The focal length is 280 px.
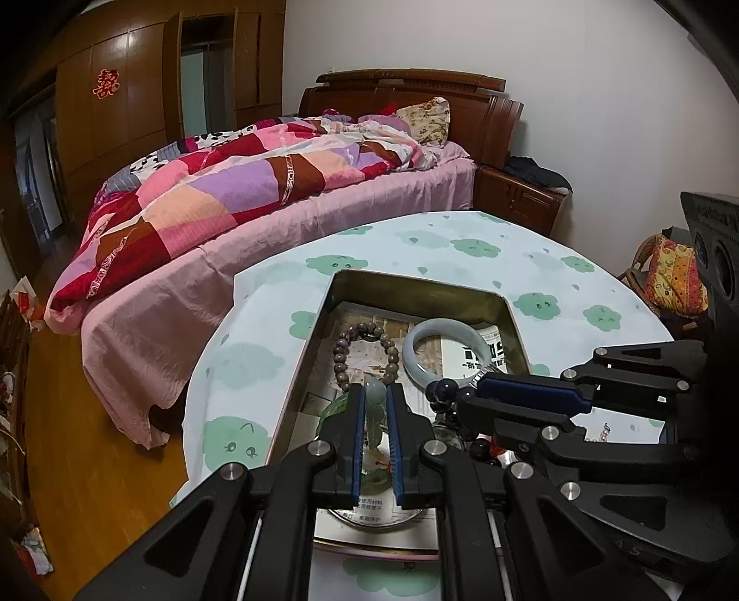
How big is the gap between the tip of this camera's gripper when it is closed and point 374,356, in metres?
0.091

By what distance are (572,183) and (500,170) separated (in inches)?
20.06

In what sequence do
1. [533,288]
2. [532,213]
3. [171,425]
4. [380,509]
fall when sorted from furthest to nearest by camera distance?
[532,213] > [171,425] > [533,288] > [380,509]

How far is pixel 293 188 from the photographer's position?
2.571ft

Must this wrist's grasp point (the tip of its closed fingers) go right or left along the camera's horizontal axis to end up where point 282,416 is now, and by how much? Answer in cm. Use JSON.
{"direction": "left", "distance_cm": 4.4}

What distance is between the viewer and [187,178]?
2.206ft

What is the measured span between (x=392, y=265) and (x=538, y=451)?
25.8cm

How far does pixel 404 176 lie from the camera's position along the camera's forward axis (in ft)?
3.627

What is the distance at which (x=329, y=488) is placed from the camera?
66 millimetres

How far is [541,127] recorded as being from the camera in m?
1.248

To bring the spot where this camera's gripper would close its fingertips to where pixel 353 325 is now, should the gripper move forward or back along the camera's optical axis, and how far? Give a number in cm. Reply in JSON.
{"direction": "forward", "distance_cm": 10.9}

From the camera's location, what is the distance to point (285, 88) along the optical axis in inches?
95.01

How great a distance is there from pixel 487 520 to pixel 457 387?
97 mm

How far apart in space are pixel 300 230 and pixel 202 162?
18.71 inches

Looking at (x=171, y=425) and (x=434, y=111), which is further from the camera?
(x=434, y=111)

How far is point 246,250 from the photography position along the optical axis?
0.674 metres

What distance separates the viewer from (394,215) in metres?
1.060

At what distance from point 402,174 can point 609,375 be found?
47.16 inches

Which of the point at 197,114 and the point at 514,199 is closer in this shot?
the point at 514,199

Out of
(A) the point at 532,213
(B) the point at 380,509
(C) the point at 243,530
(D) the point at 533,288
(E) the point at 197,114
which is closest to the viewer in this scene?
(C) the point at 243,530

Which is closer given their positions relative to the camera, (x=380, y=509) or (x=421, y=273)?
(x=380, y=509)

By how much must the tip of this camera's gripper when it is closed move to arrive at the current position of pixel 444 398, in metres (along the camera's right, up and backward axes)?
(0.038, -0.007, -0.012)

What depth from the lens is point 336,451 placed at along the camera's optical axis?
7.8 centimetres

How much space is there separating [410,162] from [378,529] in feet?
4.346

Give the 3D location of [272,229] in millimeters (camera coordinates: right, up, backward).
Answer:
(-276, 245, -721)

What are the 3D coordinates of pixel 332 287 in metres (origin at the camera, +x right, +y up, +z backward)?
(-0.032, 0.024, -0.223)

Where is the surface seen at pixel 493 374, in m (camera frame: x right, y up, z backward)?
(0.060, -0.028, -0.132)
